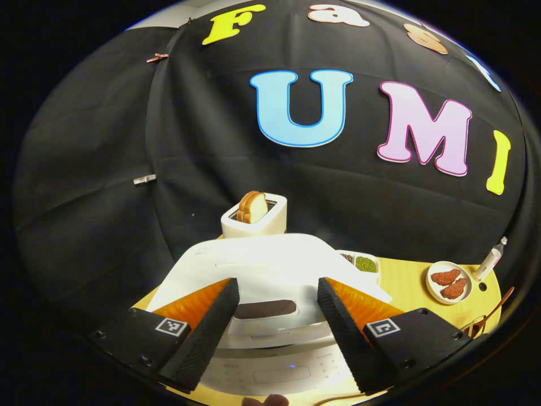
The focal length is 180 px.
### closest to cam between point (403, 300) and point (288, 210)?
point (403, 300)

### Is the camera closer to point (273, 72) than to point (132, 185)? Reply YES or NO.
YES

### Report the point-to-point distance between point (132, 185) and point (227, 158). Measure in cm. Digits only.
48.6

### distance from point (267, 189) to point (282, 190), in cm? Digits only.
5.5

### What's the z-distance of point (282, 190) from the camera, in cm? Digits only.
59.4

